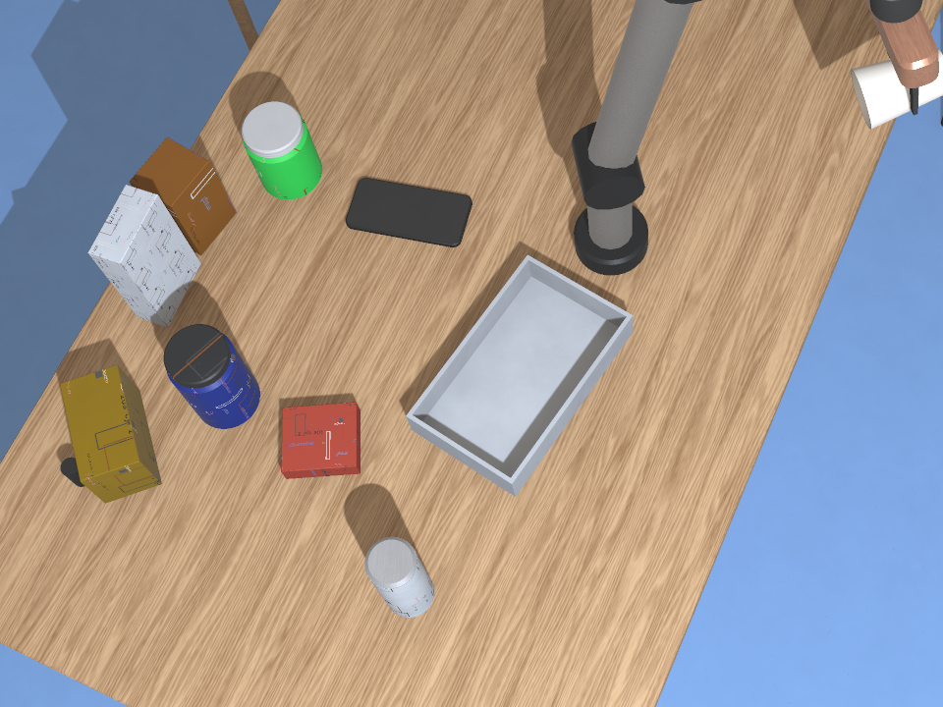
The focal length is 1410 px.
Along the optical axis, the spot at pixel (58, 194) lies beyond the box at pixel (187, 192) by 4 ft.
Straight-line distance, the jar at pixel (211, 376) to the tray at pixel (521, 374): 1 ft.
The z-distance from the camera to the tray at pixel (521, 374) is 5 ft.
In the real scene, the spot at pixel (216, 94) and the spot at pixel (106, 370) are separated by 5 ft, point to point.
